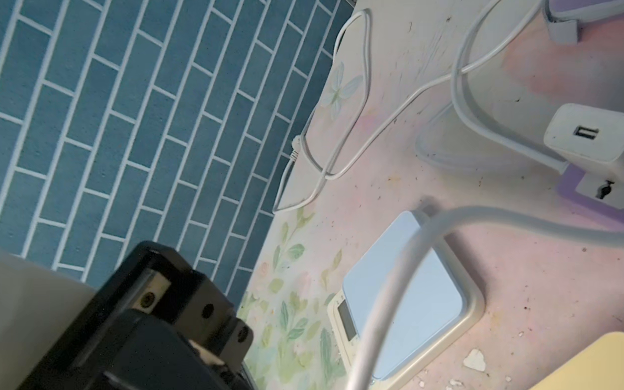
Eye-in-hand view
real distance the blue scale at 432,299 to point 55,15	62.0 centimeters
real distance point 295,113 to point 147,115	26.6 centimeters
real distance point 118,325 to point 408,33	51.4 centimeters
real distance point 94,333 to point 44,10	58.5 centimeters
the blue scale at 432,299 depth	28.7 centimeters
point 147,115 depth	62.2 centimeters
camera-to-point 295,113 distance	73.2 centimeters
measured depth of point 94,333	11.9 centimeters
